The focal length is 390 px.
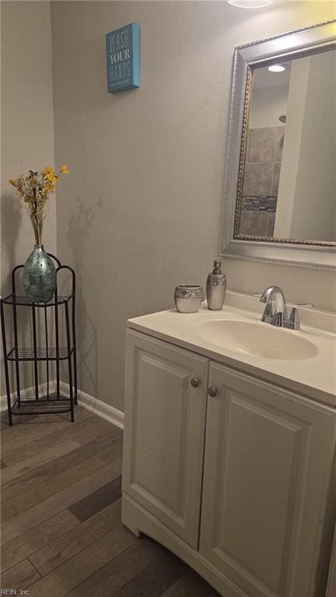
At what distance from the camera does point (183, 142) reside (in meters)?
1.67

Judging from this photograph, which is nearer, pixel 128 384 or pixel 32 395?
pixel 128 384

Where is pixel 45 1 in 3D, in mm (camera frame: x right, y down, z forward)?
(-671, -1623, 2154)

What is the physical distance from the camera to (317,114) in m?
1.29

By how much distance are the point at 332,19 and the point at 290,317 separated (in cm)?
93

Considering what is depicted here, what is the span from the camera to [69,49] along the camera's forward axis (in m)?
2.12

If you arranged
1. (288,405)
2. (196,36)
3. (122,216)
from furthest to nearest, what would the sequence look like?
(122,216), (196,36), (288,405)

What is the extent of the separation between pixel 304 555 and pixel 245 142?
130cm

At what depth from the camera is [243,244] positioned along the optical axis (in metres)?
1.51

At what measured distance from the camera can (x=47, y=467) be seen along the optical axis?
185 centimetres

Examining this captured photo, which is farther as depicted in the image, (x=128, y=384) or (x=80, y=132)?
(x=80, y=132)

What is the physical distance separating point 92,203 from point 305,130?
1.19m

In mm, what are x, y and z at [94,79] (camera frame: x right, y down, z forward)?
(-376, -1117, 2010)

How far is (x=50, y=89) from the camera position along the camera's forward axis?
2.25 metres

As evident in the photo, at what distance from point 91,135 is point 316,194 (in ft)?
4.21

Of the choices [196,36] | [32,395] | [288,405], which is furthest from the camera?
[32,395]

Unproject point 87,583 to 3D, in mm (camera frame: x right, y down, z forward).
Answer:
(-262, 927, 1280)

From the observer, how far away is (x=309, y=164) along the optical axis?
4.34ft

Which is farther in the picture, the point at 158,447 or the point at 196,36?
the point at 196,36

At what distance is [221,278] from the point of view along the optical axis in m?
1.49

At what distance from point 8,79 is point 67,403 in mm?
1853

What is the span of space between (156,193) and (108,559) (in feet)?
4.81

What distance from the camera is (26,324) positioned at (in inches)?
93.5
